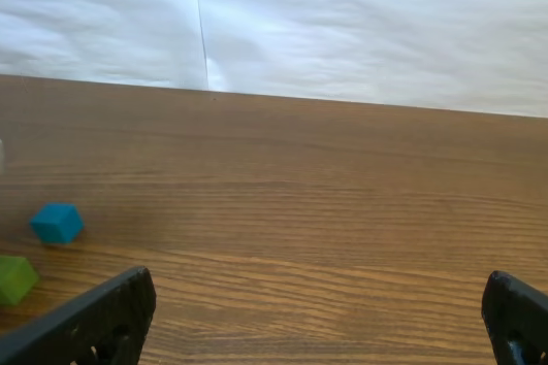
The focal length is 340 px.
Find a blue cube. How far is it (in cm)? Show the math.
Pixel: (58, 223)
Edge pixels: (43, 208), (73, 239)
Span in pixels = sqrt((73 - 43)^2 + (239 - 208)^2) = 43 px
Physical span: about 3.9 cm
Distance = focal length * physical span / span in pixels = 340 * 3.9 / 43 = 30.8 cm
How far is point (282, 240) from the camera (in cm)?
33.2
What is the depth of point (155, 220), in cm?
34.7
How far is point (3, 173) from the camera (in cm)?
39.4
